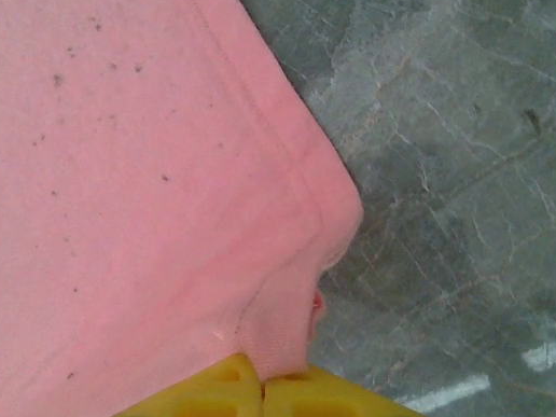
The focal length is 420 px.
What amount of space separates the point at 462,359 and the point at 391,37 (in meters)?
0.126

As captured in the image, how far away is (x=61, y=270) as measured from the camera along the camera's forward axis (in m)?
0.211

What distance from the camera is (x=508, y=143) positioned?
153 mm

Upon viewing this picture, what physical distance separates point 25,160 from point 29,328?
0.090 metres

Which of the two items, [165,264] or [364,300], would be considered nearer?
[364,300]

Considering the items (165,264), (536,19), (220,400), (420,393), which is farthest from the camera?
(165,264)

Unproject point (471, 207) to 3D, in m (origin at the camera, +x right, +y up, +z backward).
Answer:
(0.072, 0.000, -0.158)

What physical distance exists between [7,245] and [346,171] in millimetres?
185

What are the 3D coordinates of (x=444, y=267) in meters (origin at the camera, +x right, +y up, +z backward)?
(0.064, -0.023, -0.162)

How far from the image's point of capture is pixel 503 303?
6.21 inches

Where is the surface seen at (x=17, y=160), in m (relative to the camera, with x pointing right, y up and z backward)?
(-0.136, 0.025, -0.215)

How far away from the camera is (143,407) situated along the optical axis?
0.219 ft

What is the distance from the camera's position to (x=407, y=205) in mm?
164

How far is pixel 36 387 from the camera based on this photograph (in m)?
0.222

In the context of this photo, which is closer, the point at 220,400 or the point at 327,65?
the point at 220,400

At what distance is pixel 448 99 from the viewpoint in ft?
0.515

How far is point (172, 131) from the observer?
18.8 cm

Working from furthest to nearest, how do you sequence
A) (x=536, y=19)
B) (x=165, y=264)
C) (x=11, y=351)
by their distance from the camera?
1. (x=11, y=351)
2. (x=165, y=264)
3. (x=536, y=19)

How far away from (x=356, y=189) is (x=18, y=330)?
0.639 feet

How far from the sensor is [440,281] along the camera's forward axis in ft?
0.536

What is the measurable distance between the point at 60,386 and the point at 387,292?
0.177m

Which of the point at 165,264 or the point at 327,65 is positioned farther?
the point at 165,264

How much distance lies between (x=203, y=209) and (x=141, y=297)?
0.055m
